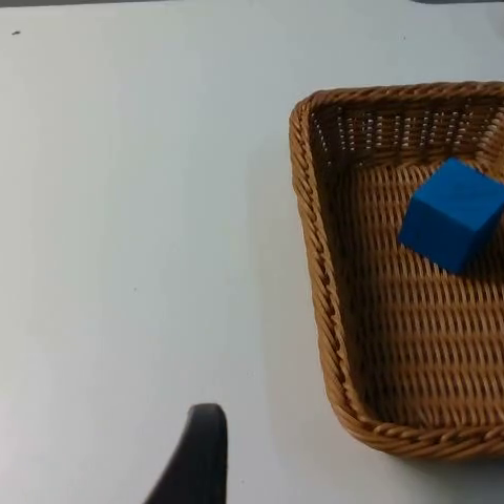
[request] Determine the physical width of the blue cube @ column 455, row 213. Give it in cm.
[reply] Close to 6.3 centimetres.
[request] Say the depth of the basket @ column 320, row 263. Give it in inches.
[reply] About 16.3 inches from the camera.
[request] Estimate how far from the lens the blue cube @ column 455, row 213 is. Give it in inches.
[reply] 16.9 inches or so.
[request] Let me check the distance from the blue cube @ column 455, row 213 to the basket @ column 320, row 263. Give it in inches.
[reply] approx 3.9 inches
